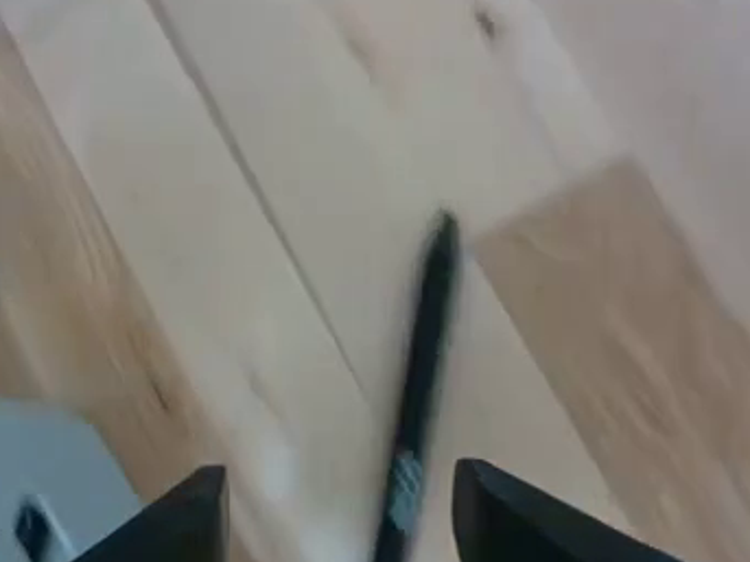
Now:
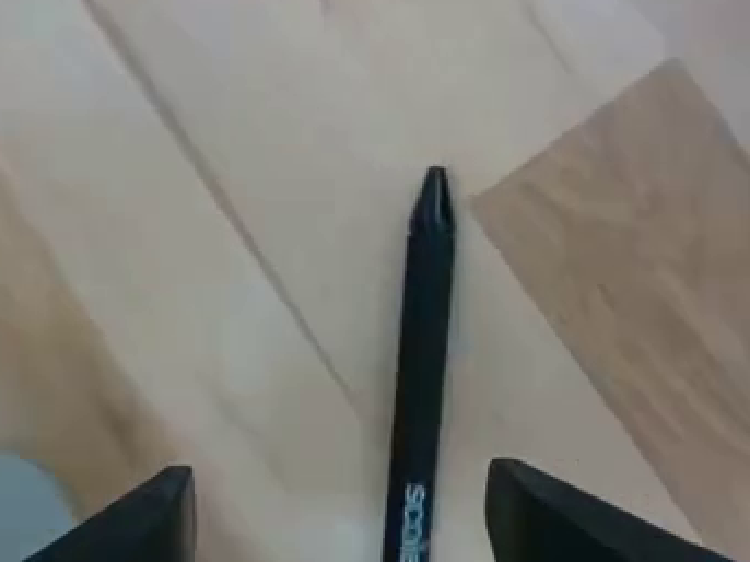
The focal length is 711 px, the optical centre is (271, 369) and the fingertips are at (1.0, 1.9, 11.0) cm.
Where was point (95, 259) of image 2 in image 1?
[158, 253]
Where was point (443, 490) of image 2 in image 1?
[433, 462]
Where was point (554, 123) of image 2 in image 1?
[536, 185]
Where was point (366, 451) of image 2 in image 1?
[369, 428]
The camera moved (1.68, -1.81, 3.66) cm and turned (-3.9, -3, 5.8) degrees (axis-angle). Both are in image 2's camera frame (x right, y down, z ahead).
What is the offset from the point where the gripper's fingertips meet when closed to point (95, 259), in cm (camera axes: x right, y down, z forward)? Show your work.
In image 1: (158, 253)
Lens distortion: small
Without the rotation = (158, 253) rotated by (3.9, 3, -5.8) degrees = (181, 214)
Shift in x = 181 - 95 = 86 px
Pixels from centre = 181 - 271 = -90 px
Depth = (focal length · move right - pixels from centre · move ahead) / shift = (711 · 1.68 - (-90) · 3.66) / 86 = (1194.48 - (-329.4)) / 86 = 1523.88 / 86 = 17.7 cm
Right of the camera = (x - centre x) · depth / focal length = (95 - 271) · 17.7 / 711 = -4.4 cm
Down from the camera = (y - centre y) · depth / focal length = (259 - 369) · 17.7 / 711 = -2.7 cm
Offset = (right, down, depth) - fingertips = (-4.4, -2.7, 17.7) - (1.0, 1.9, 11.0) = (-5.4, -4.6, 6.7) cm
Between the fingers? no
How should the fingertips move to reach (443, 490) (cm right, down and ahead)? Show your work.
In image 1: (433, 462)
Lens distortion: small
Without the rotation = (433, 462) rotated by (3.9, 3, -5.8) degrees = (478, 395)
Shift in y = 395 - 490 = -95 px
Pixels from centre = 395 - 369 = 26 px
Depth = (focal length · move down - pixels from centre · move ahead) / shift = (711 · (-1.81) - 26 · 3.66) / (-95) = (-1286.91 - 95.16) / (-95) = -1382.07 / (-95) = 14.5 cm
Right of the camera = (x - centre x) · depth / focal length = (443 - 271) · 14.5 / 711 = 3.5 cm
Down from the camera = (y - centre y) · depth / focal length = (490 - 369) · 14.5 / 711 = 2.5 cm
Offset = (right, down, depth) - fingertips = (3.5, 2.5, 14.5) - (1.0, 1.9, 11.0) = (2.5, 0.6, 3.5) cm
Between the fingers? no
